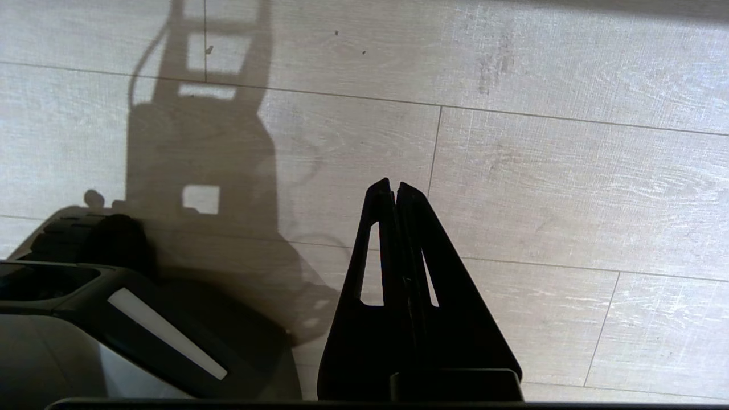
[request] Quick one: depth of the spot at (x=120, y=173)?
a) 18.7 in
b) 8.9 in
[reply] a
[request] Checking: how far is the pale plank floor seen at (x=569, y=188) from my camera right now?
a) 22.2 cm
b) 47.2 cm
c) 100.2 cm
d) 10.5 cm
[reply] b
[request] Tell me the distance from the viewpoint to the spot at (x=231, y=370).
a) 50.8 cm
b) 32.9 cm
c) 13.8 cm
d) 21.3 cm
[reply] b
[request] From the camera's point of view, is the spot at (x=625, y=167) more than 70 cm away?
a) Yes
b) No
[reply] b
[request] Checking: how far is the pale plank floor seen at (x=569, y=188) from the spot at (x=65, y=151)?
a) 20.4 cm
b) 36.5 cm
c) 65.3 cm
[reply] c
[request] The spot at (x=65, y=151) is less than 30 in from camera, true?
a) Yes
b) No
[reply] a
